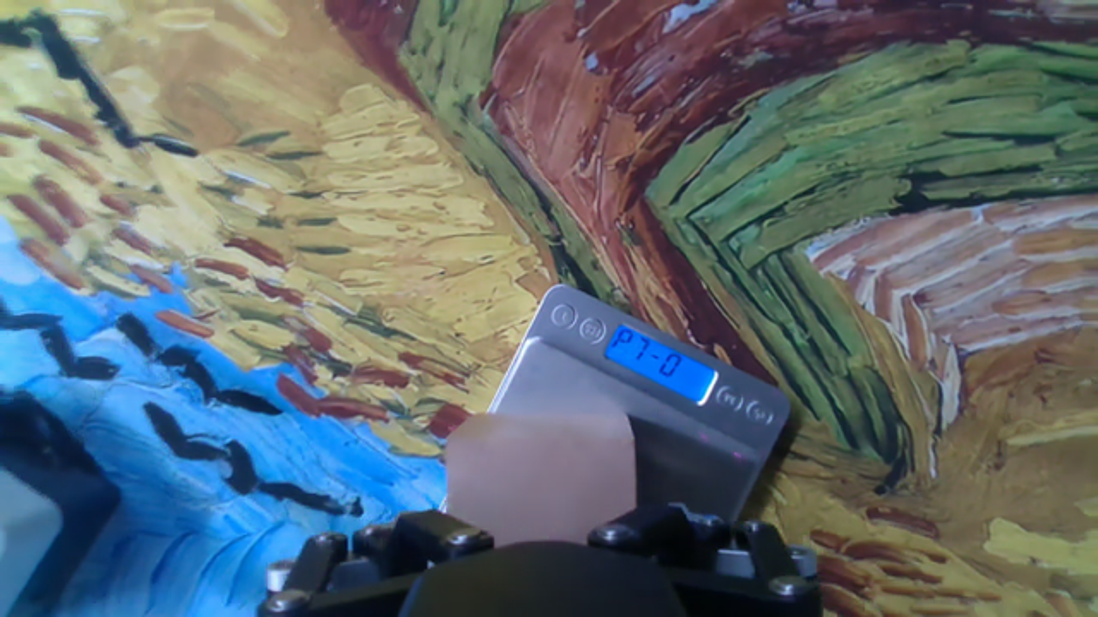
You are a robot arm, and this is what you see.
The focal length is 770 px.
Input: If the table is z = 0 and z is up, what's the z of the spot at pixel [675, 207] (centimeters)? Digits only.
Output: 0.0
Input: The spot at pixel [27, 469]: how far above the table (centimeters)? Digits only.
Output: 1.9
